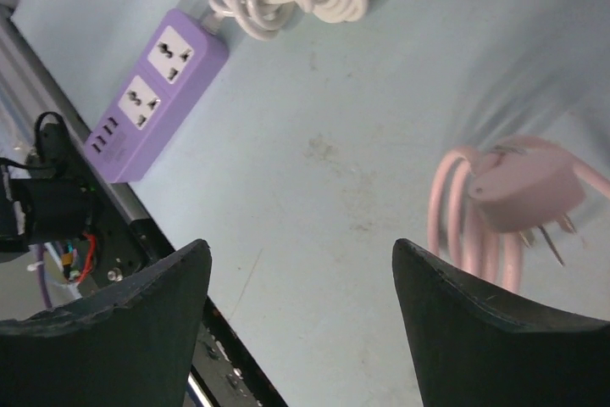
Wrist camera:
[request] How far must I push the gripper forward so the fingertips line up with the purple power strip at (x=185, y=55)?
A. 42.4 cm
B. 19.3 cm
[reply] B
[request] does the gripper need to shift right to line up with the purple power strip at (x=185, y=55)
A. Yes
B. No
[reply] B
